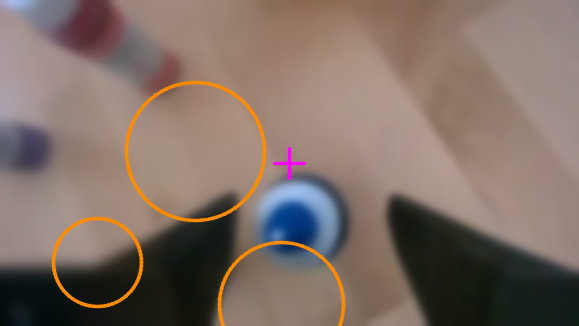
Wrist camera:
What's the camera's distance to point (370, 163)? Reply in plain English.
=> The image puts point (370, 163) at a depth of 0.178 m.
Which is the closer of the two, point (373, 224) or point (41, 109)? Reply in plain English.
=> Comparing point (373, 224) and point (41, 109), the smaller distance from the camera belongs to point (373, 224).
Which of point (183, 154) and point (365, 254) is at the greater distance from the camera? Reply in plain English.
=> Seen from the camera, of point (183, 154) and point (365, 254) the further one is point (183, 154).
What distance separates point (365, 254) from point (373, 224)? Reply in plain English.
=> In the real scene, point (365, 254) and point (373, 224) are separated by 0.019 m, point to point.
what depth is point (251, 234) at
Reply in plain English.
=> The estimated depth of point (251, 234) from the camera is 0.187 m.
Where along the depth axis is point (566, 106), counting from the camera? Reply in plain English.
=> Along the camera's viewing axis, point (566, 106) is 0.162 m out.
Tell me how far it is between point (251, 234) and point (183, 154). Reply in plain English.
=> The vector from point (251, 234) to point (183, 154) has a length of 0.072 m.
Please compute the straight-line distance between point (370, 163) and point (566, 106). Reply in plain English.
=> The direct distance between point (370, 163) and point (566, 106) works out to 0.111 m.
